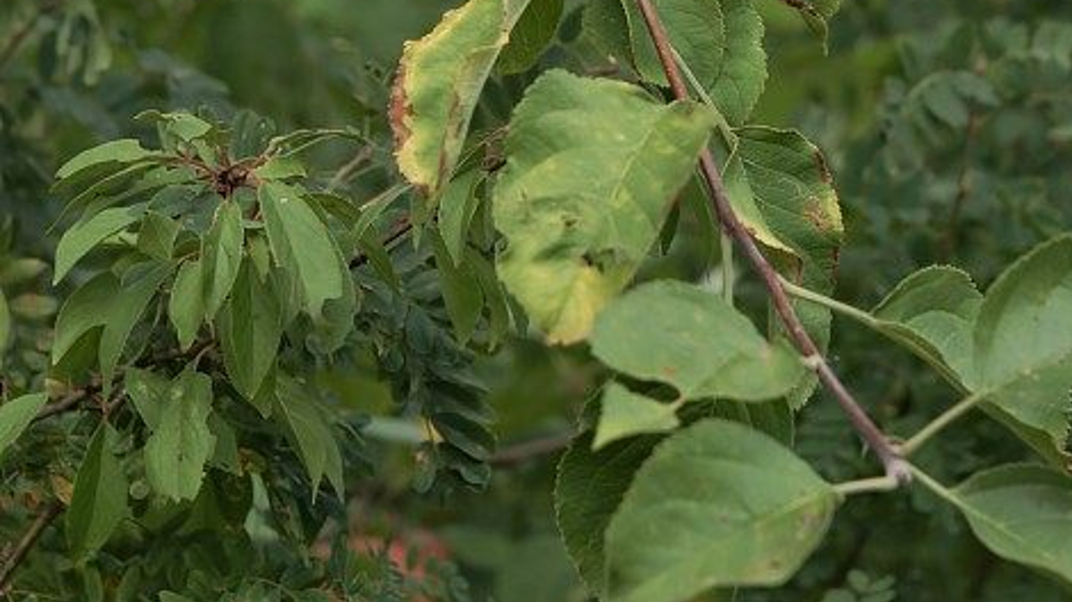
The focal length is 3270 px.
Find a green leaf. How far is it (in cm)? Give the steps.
Pixel: (587, 192)
Edge pixels: (537, 324), (630, 85)
Size in the image = √((630 − 537)² + (324 − 85)²) = 256 px
True size ≈ 8.0 cm
Depth = focal length × true size ÷ size in the image = 3270 × 8.0 ÷ 256 = 102.2 cm
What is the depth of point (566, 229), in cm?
101.2
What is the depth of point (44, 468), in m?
1.223
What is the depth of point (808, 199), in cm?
112.1
